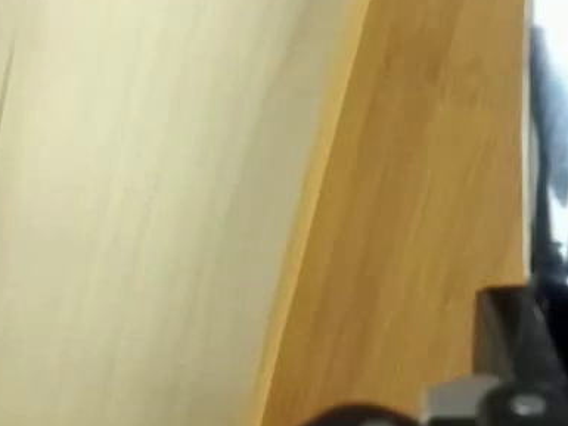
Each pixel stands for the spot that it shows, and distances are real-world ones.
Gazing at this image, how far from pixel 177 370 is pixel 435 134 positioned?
13.2 centimetres

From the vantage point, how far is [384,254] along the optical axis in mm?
379

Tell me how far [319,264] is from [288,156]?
40 mm

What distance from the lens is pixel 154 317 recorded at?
404 millimetres

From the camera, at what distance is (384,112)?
0.367 metres

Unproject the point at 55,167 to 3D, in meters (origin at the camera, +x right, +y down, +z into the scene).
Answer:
(-0.082, -0.016, 0.398)

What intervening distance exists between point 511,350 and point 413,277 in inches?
9.27

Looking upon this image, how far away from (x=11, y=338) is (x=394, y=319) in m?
0.145

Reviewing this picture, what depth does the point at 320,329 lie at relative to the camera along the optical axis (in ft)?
1.271

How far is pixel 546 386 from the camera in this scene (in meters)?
0.131

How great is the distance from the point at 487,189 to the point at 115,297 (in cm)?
14.2

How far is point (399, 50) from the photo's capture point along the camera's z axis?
36.2 centimetres

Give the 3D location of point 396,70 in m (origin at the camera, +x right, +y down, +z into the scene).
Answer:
(0.038, -0.048, 0.363)

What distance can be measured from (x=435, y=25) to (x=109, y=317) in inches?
6.31

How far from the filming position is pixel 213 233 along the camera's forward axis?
39.4 cm

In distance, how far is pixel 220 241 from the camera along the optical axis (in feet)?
1.293

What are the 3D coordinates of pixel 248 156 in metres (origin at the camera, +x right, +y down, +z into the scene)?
(-0.012, -0.020, 0.386)

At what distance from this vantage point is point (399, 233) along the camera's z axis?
0.377 m
